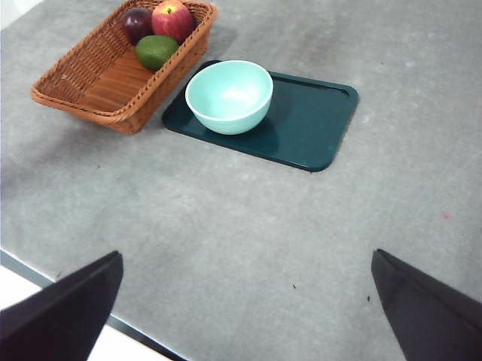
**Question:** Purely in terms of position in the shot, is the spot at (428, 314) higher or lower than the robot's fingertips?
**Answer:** lower

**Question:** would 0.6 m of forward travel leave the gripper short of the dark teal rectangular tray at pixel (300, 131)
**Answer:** nope

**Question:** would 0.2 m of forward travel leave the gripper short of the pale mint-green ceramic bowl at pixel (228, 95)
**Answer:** yep

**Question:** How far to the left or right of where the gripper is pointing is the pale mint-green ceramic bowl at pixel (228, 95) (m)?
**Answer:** 0.028 m left

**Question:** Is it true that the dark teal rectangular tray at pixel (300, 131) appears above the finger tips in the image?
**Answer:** yep

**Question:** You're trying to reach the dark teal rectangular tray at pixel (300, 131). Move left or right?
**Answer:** right

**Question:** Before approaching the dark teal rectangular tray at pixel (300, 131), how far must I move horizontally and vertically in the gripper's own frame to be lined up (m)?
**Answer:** 0.074 m right, 0.038 m down

